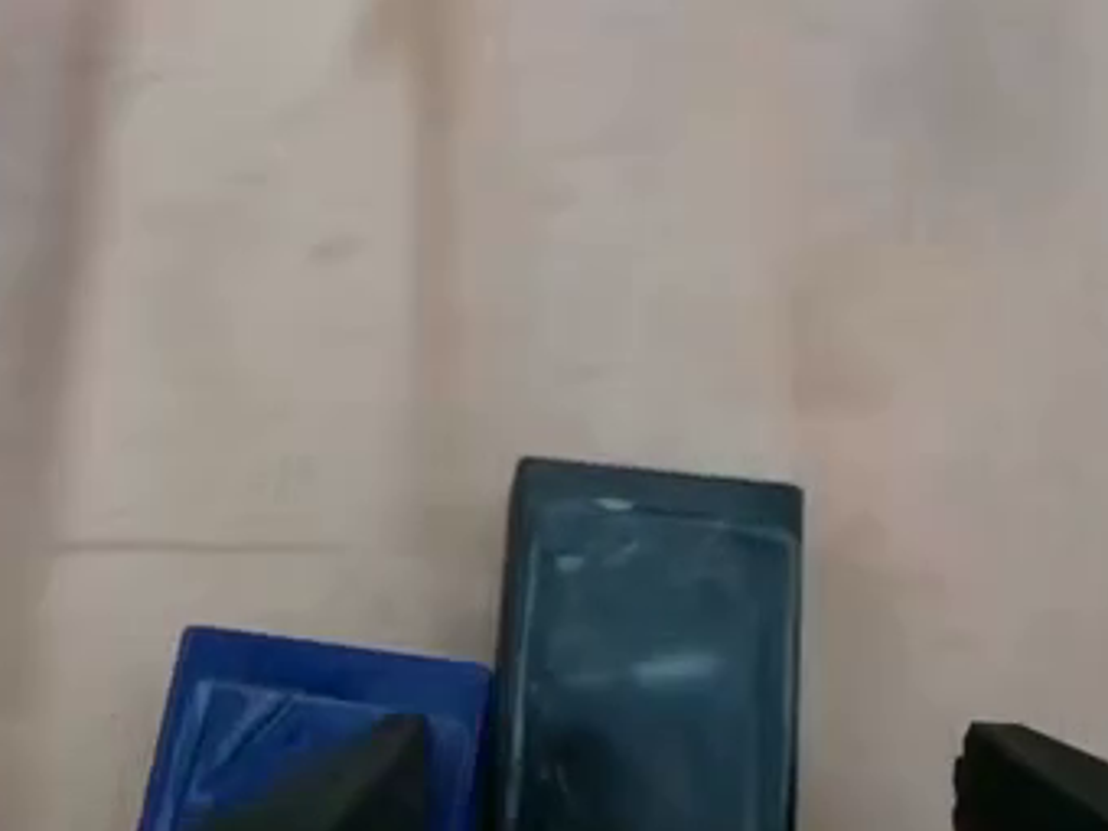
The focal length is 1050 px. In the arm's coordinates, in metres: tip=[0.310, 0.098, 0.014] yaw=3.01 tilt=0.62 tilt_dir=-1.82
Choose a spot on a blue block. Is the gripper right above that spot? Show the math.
Blue block: at (272, 699)
Going straight down, the gripper lands at: (686, 750)
Offset right in the image ≈ -0.041 m
Offset up in the image ≈ 0.005 m
Image right, in the arm's axes = (cos(yaw), sin(yaw)) = (cos(3.01), sin(3.01)) = (-0.991, 0.131)
Image up, in the arm's axes = (-sin(yaw), cos(yaw)) = (-0.131, -0.991)
Move = offset right × image right + offset up × image up = -0.041 × (-0.991, 0.131) + 0.005 × (-0.131, -0.991) = (0.040, -0.010) m
Goal = tip + move = (0.310, 0.098) + (0.040, -0.010) = (0.350, 0.088) m
Length of the move = √(0.040² + (-0.010)²) = 0.041 m
Lined up (within 0.02 m)? 0.041 ≥ 0.02, so no
